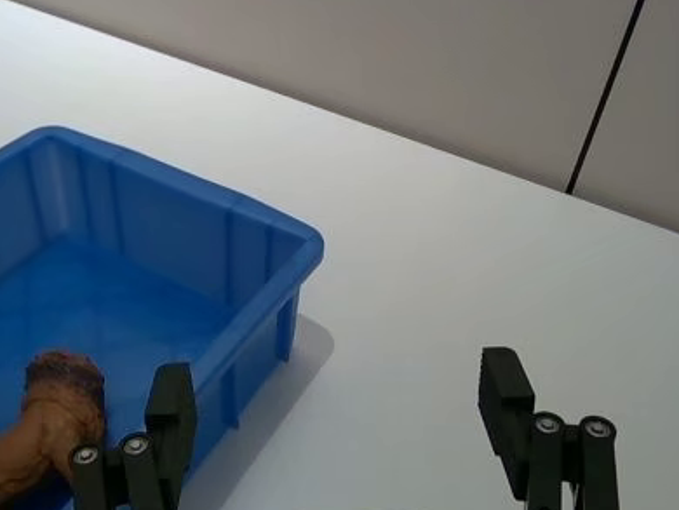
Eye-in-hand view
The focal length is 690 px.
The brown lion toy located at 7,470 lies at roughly 25.7 centimeters from the camera.
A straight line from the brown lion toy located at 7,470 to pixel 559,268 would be 32.1 centimeters long.
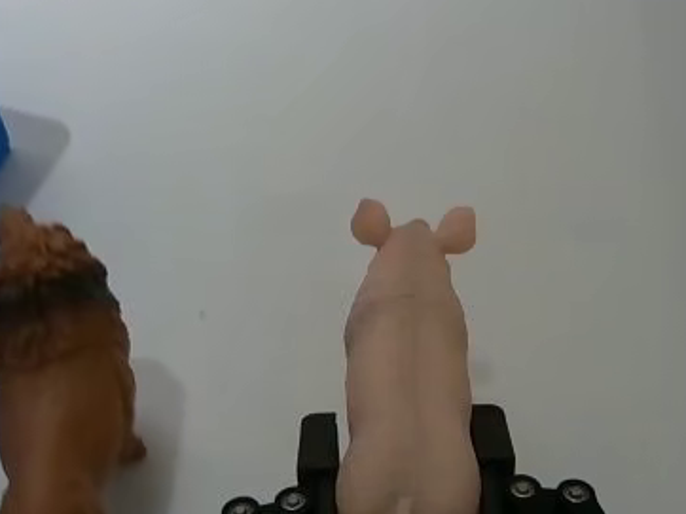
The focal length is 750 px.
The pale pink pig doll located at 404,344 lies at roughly 16.4 centimeters from the camera.
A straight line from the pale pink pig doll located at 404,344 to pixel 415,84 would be 19.0 centimeters long.
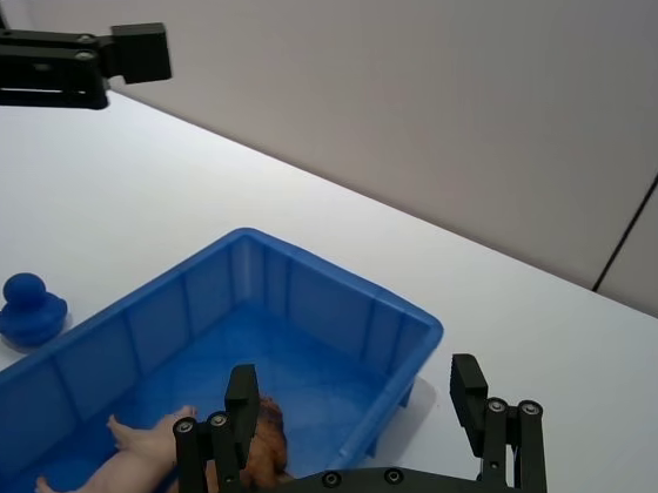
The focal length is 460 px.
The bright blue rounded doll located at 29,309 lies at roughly 34.1 centimeters from the camera.
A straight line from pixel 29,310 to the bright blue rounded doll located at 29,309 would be 0.1 centimeters long.
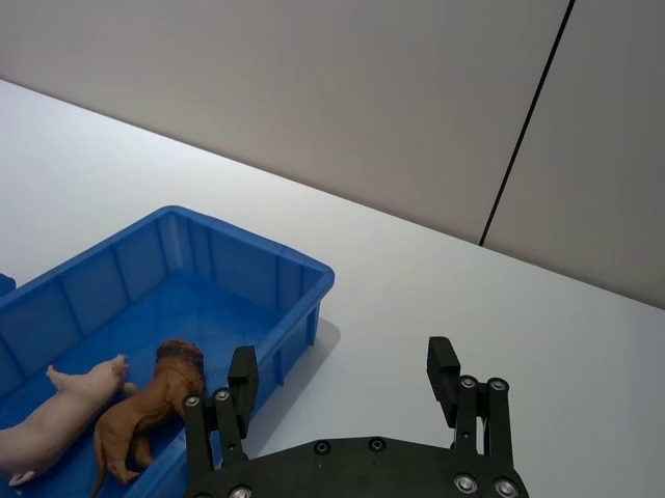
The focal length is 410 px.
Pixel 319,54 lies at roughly 47.7 centimeters from the camera.
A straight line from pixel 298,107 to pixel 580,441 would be 45.6 centimeters long.
